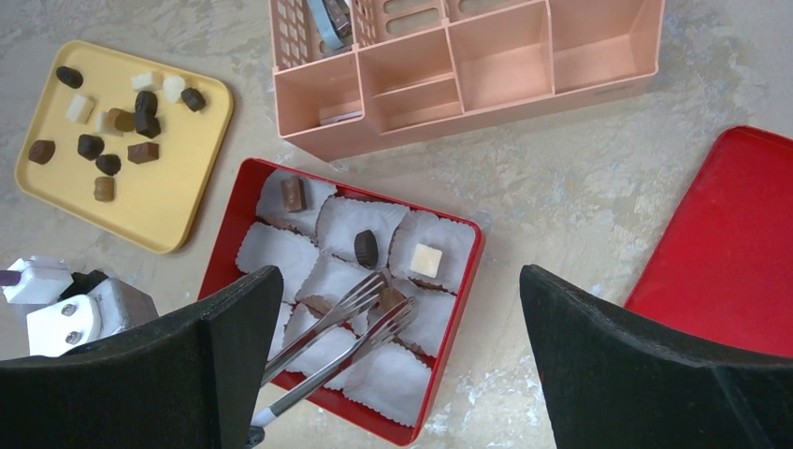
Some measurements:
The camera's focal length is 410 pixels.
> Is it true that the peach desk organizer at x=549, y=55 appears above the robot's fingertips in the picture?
Yep.
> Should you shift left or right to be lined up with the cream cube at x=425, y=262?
right
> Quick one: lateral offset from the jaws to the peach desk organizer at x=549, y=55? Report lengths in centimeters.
right: 12.1
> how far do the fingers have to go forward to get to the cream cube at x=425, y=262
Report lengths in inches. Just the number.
5.4
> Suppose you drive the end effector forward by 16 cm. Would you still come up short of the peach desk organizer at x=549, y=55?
Yep.
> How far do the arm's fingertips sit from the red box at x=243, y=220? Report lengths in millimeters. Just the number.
331
